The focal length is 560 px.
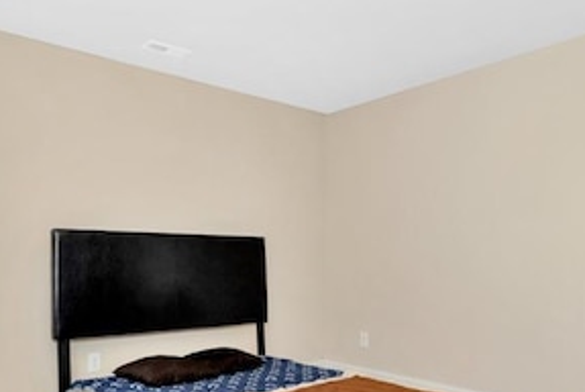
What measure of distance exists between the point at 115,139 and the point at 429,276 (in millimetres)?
2505

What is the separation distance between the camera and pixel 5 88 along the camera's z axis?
10.7ft

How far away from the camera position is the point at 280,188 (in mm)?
4808

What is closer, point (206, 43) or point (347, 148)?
point (206, 43)

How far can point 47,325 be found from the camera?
327cm

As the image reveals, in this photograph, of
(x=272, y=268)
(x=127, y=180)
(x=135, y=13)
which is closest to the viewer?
(x=135, y=13)

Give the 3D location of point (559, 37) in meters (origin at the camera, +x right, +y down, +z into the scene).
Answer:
(1.58, -0.92, 3.69)

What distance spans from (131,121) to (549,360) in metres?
3.16

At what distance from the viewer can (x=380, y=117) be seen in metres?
4.78

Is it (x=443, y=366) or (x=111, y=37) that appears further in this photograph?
(x=443, y=366)

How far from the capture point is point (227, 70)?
4103 mm

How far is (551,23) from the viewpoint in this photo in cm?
348

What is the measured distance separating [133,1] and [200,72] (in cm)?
112

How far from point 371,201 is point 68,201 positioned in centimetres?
245

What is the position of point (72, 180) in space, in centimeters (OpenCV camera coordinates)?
(-143, -9, 350)

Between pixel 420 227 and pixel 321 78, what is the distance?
136cm

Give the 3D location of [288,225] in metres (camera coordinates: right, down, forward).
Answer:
(-0.06, 0.28, 4.84)

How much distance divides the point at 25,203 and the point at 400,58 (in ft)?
8.54

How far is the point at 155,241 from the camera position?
12.3 ft

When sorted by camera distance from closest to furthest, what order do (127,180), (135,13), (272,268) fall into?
(135,13) → (127,180) → (272,268)

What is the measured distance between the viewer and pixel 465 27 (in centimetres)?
349

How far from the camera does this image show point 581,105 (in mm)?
3633

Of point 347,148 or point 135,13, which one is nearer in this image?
point 135,13
